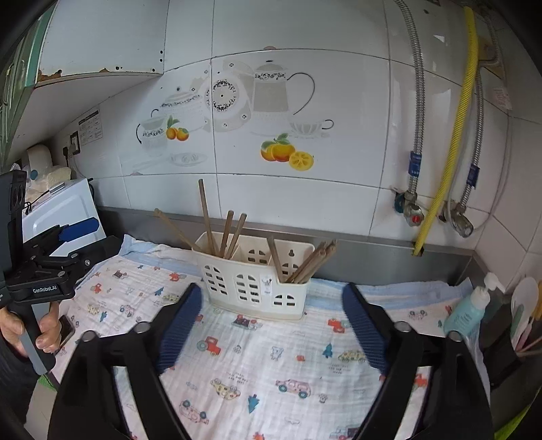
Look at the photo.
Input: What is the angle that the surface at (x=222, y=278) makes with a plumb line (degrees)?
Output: 3
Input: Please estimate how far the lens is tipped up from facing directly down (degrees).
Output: 61
